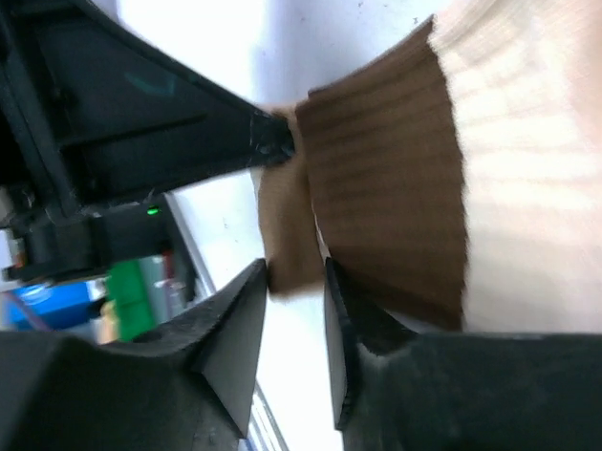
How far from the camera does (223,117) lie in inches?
5.36

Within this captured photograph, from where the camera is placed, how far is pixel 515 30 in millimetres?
76

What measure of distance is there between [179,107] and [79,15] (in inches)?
1.52

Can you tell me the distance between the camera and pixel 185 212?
387 millimetres

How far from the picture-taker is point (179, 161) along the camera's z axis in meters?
0.135

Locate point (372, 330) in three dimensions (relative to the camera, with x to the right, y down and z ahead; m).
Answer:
(0.015, 0.022, 0.080)

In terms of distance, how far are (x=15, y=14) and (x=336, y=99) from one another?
0.320ft

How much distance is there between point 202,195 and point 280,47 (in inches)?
7.11

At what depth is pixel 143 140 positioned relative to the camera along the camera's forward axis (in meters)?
0.131

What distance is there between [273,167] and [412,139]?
0.061 metres

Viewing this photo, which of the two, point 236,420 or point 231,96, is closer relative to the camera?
point 236,420

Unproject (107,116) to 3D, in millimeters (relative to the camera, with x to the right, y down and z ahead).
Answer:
(-65, -37, 126)

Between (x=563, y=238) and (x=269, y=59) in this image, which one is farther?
(x=269, y=59)

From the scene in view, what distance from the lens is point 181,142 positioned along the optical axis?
5.29 inches

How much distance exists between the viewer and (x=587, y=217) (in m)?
0.071

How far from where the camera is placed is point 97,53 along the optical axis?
0.400 ft

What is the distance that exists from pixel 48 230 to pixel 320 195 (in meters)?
0.325

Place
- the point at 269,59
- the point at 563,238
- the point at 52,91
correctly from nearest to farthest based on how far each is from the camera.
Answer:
the point at 563,238 → the point at 52,91 → the point at 269,59

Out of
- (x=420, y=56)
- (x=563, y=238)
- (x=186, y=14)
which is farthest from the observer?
(x=186, y=14)

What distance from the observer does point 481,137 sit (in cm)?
8.7

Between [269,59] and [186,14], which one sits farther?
[186,14]

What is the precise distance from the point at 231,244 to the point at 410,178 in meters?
0.191

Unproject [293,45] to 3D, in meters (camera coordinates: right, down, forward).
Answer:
(-0.003, -0.074, 0.153)
